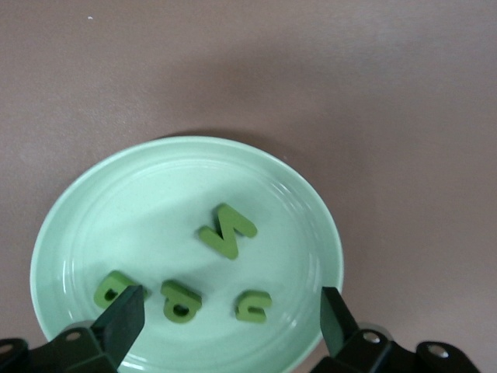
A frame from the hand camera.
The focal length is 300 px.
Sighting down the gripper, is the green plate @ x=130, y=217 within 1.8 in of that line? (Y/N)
N

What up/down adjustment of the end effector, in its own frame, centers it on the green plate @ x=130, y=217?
up 1.6 in

